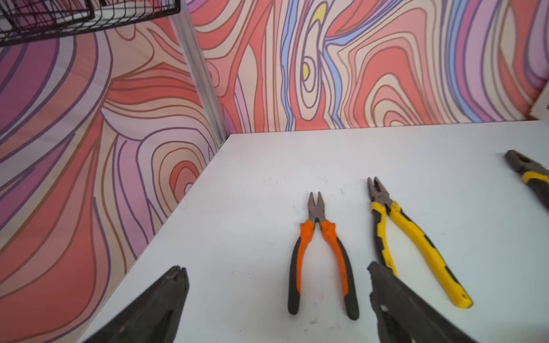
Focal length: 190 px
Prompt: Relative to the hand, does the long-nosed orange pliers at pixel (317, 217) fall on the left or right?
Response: For alignment with the long-nosed orange pliers at pixel (317, 217), the direction of travel is right.

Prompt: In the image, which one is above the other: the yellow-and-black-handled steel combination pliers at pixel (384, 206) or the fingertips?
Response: The yellow-and-black-handled steel combination pliers at pixel (384, 206) appears above the fingertips in the image.

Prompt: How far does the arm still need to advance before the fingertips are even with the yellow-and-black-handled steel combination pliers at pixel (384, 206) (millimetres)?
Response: The remaining forward travel before the fingers are even with the yellow-and-black-handled steel combination pliers at pixel (384, 206) is 159 millimetres.

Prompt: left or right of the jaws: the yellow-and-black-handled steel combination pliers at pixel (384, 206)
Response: The yellow-and-black-handled steel combination pliers at pixel (384, 206) is positioned to the gripper's right.

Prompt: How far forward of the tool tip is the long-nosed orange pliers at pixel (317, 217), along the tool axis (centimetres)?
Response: Along where the gripper points, the separation between its tips and the long-nosed orange pliers at pixel (317, 217) is 15.7 centimetres.

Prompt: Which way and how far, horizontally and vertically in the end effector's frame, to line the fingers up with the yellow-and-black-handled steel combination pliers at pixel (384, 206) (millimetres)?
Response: The in-plane displacement from the gripper axis to the yellow-and-black-handled steel combination pliers at pixel (384, 206) amounts to 156 millimetres to the right and 80 millimetres down.

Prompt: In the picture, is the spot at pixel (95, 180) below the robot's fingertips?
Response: No.

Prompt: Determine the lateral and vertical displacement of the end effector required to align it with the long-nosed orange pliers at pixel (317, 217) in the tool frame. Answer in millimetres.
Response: The sideways and vertical offset from the gripper's axis to the long-nosed orange pliers at pixel (317, 217) is 62 millimetres to the right and 97 millimetres down.

